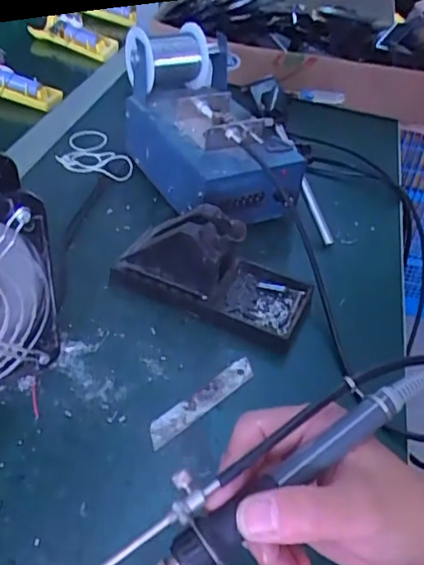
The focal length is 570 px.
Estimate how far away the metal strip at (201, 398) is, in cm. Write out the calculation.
Endpoints: (150, 439), (249, 363)
Real size ≈ 8.9 cm
Size in pixels = √((249 − 150)² + (439 − 363)²) = 125 px
Depth = focal length × real size / size in pixels = 570 × 8.9 / 125 = 40.6 cm
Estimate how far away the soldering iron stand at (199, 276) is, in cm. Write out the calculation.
Endpoints: (137, 238), (307, 308)
Real size ≈ 15.1 cm
Size in pixels = √((307 − 137)² + (308 − 238)²) = 184 px
Depth = focal length × real size / size in pixels = 570 × 15.1 / 184 = 46.8 cm
